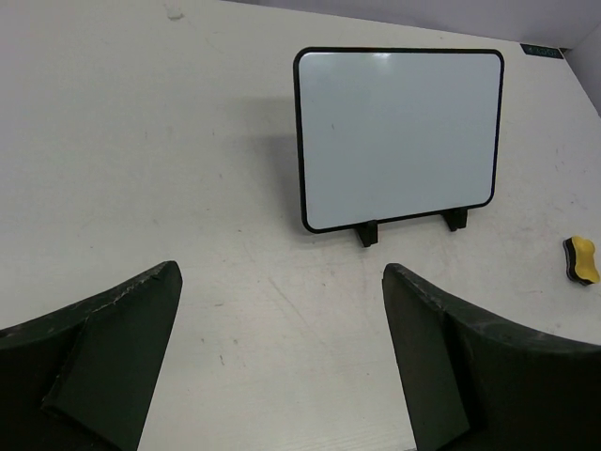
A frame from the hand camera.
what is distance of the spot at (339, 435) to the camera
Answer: 38.5 cm
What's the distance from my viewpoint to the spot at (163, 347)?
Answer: 13.6 cm
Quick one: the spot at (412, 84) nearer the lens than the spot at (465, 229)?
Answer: yes
